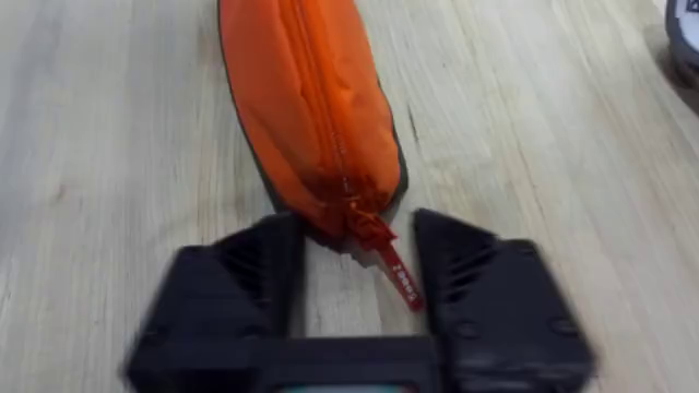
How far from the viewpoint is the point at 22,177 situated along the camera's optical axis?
0.227 m

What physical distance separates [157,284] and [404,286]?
0.128 m

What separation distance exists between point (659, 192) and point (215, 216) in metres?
0.269

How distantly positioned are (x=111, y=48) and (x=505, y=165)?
272 millimetres

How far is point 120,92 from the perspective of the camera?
25.6 centimetres

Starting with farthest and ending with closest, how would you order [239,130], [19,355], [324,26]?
[239,130] → [19,355] → [324,26]

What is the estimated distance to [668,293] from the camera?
0.725 feet

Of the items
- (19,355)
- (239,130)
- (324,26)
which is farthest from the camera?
(239,130)

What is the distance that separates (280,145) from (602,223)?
0.193 metres

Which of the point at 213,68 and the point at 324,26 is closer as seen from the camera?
the point at 324,26

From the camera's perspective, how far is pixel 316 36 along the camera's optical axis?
0.165 m

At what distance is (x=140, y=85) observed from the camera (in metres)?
0.260

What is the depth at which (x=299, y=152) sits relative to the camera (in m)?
0.193

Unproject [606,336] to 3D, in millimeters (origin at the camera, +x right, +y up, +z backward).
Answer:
(132, -77, -208)

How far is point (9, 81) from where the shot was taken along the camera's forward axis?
25.4cm

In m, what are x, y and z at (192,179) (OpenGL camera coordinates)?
(-0.094, 0.006, -0.233)

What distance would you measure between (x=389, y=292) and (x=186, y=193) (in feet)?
0.417

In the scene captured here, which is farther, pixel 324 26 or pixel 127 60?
pixel 127 60

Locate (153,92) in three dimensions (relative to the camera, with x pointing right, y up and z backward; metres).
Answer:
(-0.130, 0.064, -0.258)

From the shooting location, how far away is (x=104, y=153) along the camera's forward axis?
0.237 m

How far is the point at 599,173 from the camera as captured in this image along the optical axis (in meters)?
0.252

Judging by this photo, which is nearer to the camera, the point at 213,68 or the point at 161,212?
the point at 161,212

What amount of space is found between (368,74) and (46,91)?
209 millimetres
